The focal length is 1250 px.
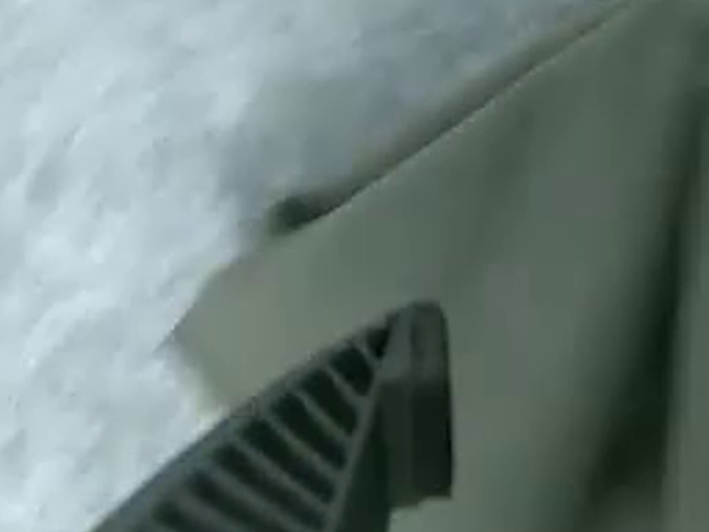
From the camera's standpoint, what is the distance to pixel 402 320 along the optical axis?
0.419 ft

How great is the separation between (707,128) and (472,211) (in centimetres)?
3.2

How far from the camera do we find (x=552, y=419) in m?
0.159

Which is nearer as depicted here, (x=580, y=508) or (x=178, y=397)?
(x=580, y=508)

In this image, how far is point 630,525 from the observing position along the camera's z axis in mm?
163

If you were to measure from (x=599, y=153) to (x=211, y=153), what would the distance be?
0.214ft

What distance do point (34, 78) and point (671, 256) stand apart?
0.332ft

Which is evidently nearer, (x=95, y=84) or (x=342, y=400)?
(x=342, y=400)

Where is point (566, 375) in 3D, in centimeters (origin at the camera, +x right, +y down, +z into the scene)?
(2.7, 1.4, 15.8)

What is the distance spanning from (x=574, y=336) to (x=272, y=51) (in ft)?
0.215

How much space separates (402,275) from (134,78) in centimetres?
5.8

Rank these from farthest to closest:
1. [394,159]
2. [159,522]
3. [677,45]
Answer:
1. [394,159]
2. [677,45]
3. [159,522]

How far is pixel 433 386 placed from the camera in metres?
0.122

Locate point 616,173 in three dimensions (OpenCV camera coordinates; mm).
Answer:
(33, -11, 154)

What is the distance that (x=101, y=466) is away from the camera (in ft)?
0.670

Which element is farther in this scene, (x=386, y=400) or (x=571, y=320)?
(x=571, y=320)

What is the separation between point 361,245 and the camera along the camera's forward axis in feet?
0.538

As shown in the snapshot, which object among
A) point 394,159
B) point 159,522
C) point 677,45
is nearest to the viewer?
point 159,522

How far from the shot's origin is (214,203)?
0.637 ft

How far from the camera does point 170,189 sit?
19.5 centimetres

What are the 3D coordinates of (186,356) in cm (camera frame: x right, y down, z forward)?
(-2.3, 1.2, 18.3)

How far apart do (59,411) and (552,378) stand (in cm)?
8.4

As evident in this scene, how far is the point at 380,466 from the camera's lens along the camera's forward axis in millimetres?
118
